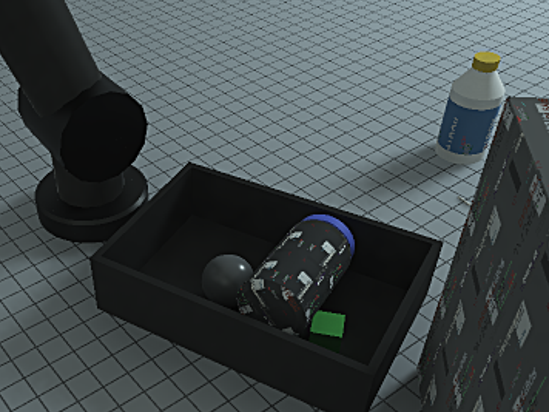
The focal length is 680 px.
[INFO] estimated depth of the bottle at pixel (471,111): 93.9 centimetres
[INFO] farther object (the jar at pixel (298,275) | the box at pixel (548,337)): The jar
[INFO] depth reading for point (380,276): 78.3 centimetres
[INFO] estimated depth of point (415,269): 75.7 centimetres
